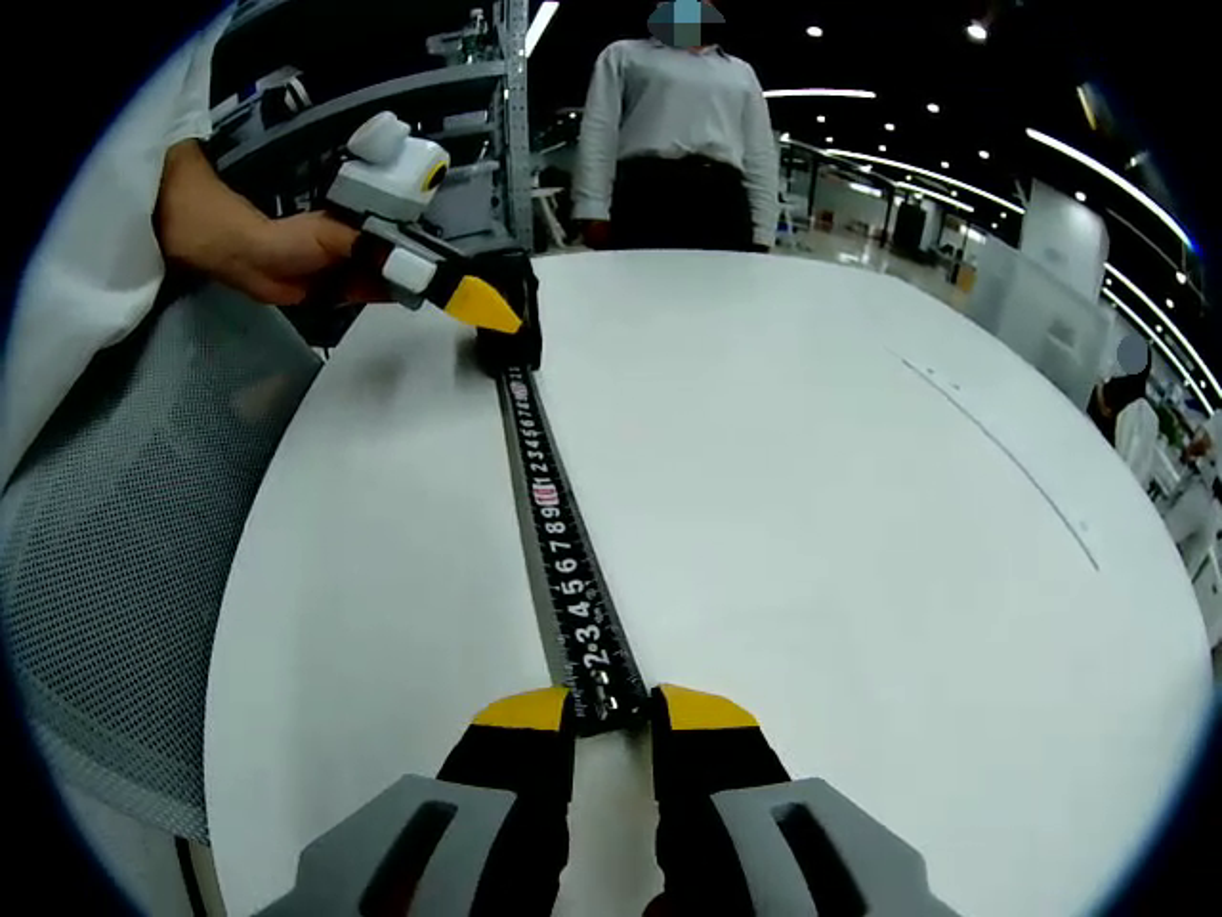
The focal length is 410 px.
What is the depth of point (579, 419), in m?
0.245
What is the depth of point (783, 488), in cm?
18.8
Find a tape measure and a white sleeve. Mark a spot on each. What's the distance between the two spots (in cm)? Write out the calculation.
Tape measure: at (587, 648), depth ≈ 12.6 cm
White sleeve: at (604, 134), depth ≈ 71.0 cm
Gap across the image ≈ 89.1 cm
Depth gap = 71.0 - 12.6 = 58.4 cm
Straight-line distance = √(gap across the image² + depth gap²) = √(89.1² + 58.4²) = 106.5 cm
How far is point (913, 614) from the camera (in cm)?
13.4
